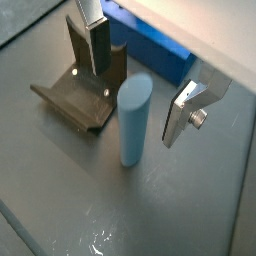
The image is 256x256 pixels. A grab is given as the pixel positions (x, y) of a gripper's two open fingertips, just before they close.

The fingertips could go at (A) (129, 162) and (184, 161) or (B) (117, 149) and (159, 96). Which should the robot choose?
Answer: B

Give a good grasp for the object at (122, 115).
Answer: [[110, 114], [158, 117]]

